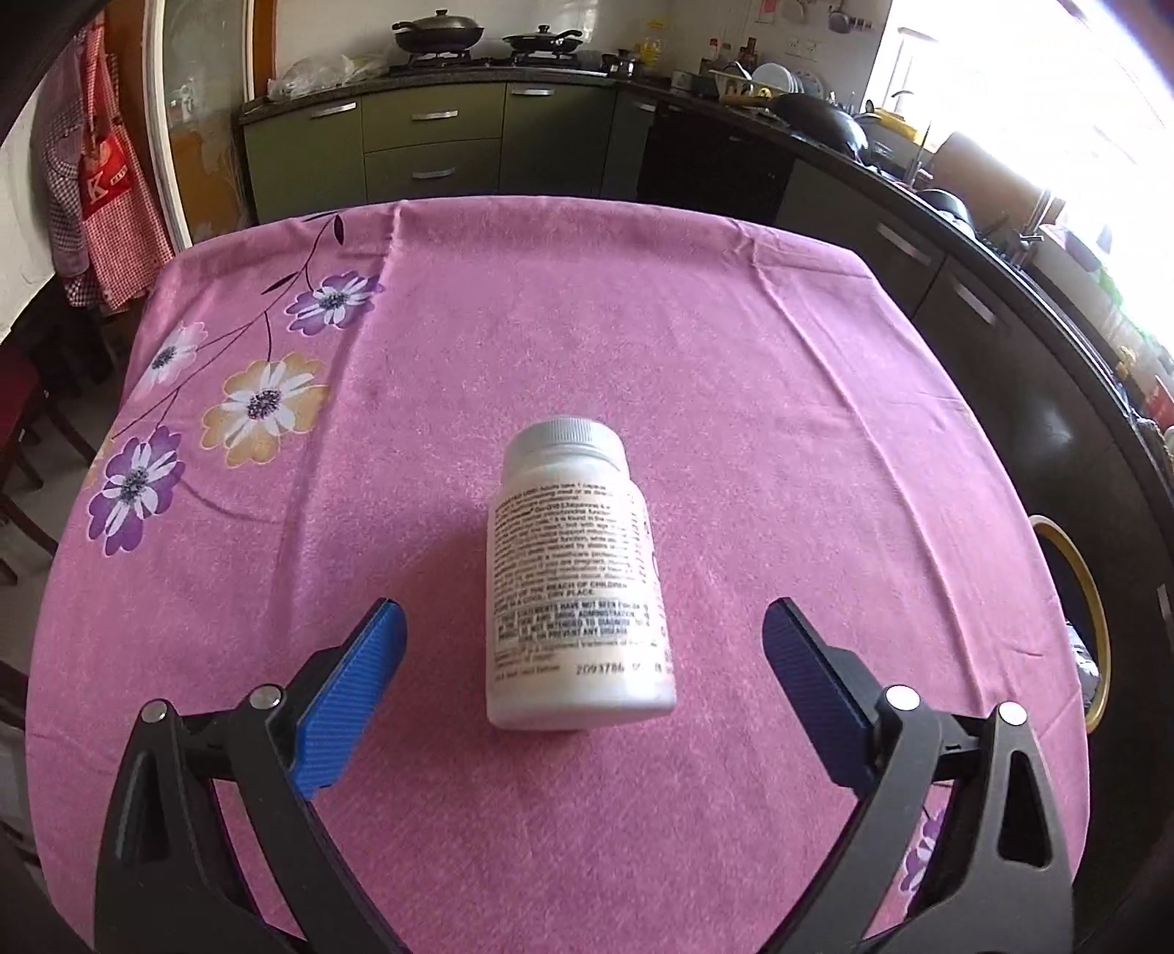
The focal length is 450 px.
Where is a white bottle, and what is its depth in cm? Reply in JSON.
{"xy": [577, 637], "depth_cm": 8.8}
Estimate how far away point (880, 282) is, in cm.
62.3
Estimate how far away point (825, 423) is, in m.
0.208
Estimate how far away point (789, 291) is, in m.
0.286
